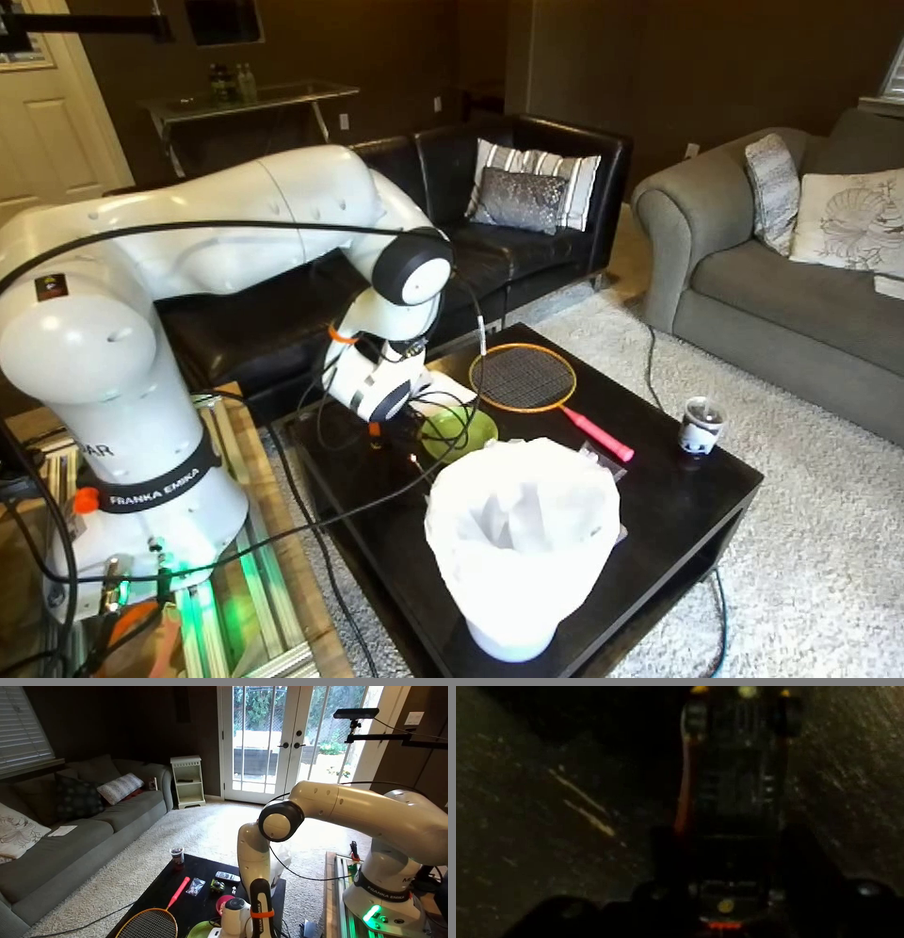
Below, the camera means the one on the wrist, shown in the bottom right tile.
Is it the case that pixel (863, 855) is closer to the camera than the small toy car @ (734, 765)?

nope

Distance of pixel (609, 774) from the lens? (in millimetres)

177 mm

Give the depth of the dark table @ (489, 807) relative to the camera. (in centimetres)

16.8 cm

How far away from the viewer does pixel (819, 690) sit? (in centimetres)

18.7 cm

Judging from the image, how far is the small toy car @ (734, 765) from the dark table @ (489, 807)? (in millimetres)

71 mm

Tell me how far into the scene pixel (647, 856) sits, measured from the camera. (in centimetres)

20.2 cm

